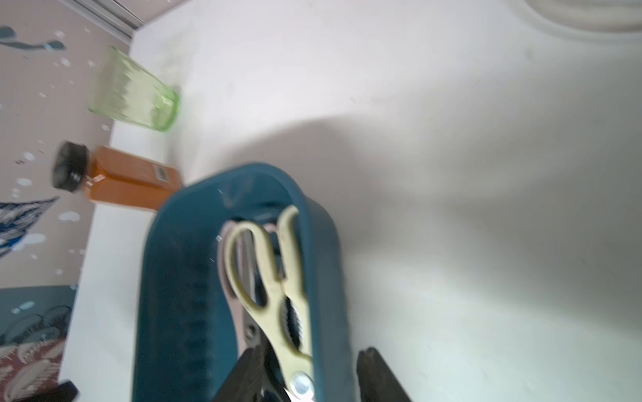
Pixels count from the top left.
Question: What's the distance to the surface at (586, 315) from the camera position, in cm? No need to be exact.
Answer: approx. 13 cm

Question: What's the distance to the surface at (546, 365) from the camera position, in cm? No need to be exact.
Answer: approx. 13 cm

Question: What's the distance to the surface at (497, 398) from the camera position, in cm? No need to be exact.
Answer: approx. 14 cm

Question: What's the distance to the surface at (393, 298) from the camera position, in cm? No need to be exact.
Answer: approx. 17 cm

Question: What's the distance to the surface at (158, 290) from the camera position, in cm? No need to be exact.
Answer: approx. 20 cm

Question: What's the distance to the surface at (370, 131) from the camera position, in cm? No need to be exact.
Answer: approx. 20 cm

